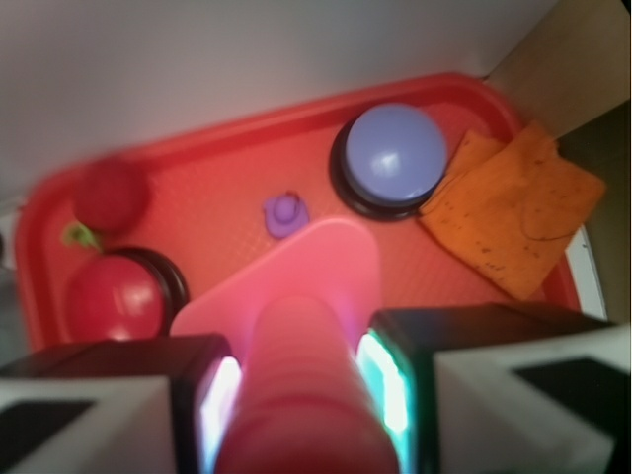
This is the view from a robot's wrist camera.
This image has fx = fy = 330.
depth of the surface at (69, 192)
A) 5.1 cm
B) 8.6 cm
C) 25.0 cm
D) 14.7 cm
-> C)
What's the depth of the surface at (161, 231) in this frame?
A) 48.7 cm
B) 24.6 cm
-> B)
What's the z-distance of the surface at (453, 161) from the camera?
A) 50.7 cm
B) 24.5 cm
C) 72.9 cm
D) 35.3 cm
-> B)
what is distance of the surface at (579, 200) to the camera
A) 34.2 cm
B) 23.1 cm
-> B)
How far apart, point to point, are the surface at (453, 161) and the surface at (105, 273)?
A) 26.4 cm
B) 4.5 cm
C) 14.6 cm
D) 8.1 cm
-> A)
Is the surface at (429, 114) or is the surface at (91, 268) the farther one from the camera?
A) the surface at (91, 268)
B) the surface at (429, 114)
-> B)
